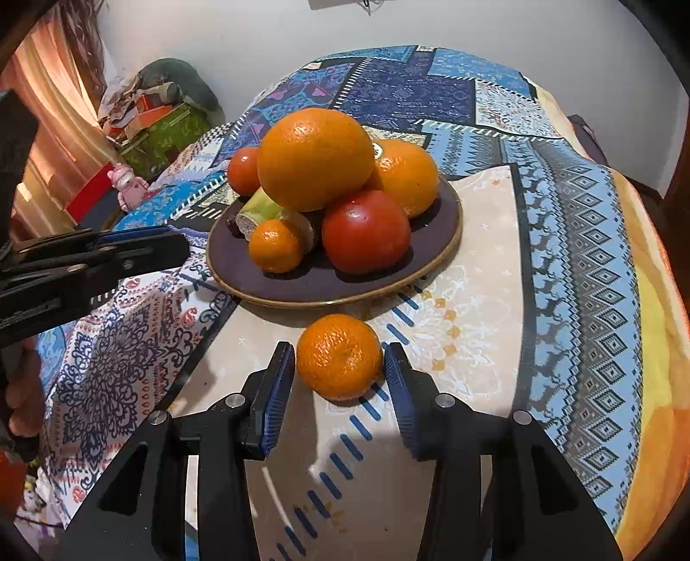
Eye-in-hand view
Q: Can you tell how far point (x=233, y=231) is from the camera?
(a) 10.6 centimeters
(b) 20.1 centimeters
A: b
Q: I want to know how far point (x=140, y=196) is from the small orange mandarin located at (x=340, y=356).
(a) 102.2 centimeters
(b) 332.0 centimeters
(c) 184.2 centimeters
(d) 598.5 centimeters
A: a
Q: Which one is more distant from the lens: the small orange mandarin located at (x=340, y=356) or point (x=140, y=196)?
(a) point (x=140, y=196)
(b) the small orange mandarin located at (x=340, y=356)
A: a
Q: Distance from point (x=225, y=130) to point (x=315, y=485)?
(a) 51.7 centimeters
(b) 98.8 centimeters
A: a
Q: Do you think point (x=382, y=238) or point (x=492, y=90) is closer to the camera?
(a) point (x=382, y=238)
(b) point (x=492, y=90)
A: a
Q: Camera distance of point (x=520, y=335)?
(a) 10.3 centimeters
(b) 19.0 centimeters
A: a
